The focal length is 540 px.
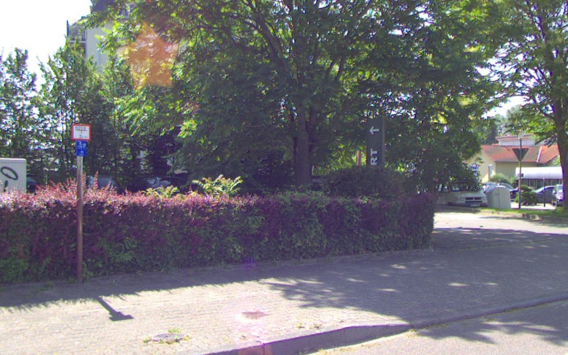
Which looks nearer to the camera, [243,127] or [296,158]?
[243,127]

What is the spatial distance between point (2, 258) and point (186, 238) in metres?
2.64

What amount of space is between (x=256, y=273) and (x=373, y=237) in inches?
141

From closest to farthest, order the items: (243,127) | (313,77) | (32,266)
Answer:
(32,266)
(313,77)
(243,127)

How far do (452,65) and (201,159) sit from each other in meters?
6.78

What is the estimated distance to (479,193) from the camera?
1210 inches

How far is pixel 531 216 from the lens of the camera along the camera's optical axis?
73.9 ft

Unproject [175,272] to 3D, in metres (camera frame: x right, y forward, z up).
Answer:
(-1.62, 7.90, -1.37)

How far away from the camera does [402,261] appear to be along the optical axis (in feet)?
33.0

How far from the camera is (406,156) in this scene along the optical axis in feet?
103

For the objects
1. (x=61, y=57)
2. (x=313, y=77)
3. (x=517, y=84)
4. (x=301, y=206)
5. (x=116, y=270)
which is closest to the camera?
(x=116, y=270)

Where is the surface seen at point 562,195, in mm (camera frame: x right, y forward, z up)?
(11567, 24274, -747)

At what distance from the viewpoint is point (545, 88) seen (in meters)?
22.3

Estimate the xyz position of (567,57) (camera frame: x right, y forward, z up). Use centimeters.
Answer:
(1132, 2343, 465)

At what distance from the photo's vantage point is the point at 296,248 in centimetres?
971

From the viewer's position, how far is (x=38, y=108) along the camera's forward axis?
27.7 metres

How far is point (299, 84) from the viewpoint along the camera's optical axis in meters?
13.2

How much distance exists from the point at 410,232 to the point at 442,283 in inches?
135

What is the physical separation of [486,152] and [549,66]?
54.6 m

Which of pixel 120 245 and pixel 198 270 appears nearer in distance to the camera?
pixel 120 245

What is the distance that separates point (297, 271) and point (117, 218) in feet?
9.63

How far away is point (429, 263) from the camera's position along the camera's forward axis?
9.88 m

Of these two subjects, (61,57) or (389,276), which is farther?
(61,57)
